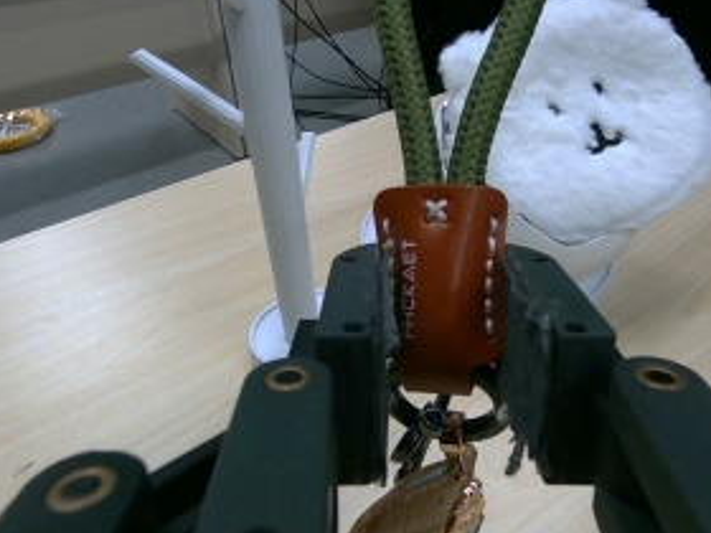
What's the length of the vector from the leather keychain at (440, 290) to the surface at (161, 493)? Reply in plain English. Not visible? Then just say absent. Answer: Measured point to point, the leather keychain at (440, 290) and the surface at (161, 493) are 52 mm apart.
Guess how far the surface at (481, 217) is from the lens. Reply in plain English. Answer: The surface at (481, 217) is at a depth of 94 mm.
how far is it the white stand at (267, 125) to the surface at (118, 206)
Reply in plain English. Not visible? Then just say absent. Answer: The 3D distance between the white stand at (267, 125) and the surface at (118, 206) comes to 266 mm.
